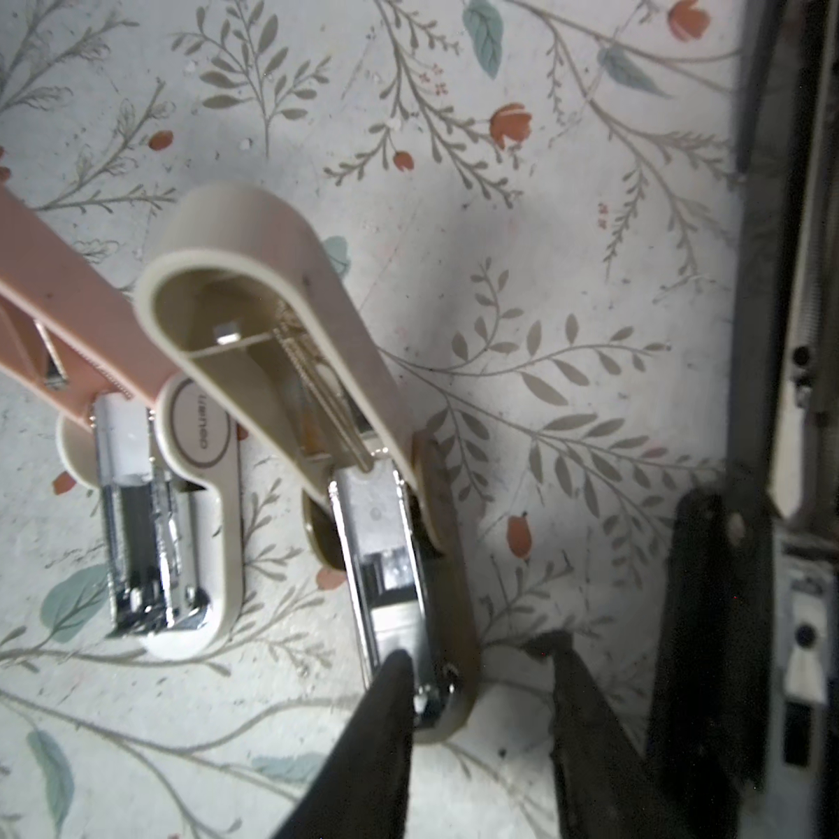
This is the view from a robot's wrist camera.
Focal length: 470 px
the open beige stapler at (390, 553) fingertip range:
2.9 centimetres
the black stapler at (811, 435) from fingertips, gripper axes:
6.6 centimetres right / 4.1 centimetres up / 1.8 centimetres forward
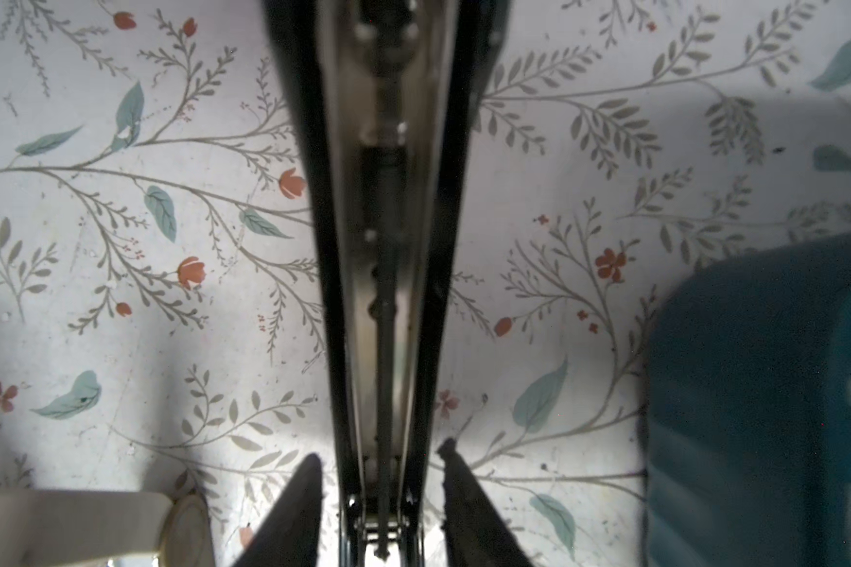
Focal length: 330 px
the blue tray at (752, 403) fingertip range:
10.3 centimetres
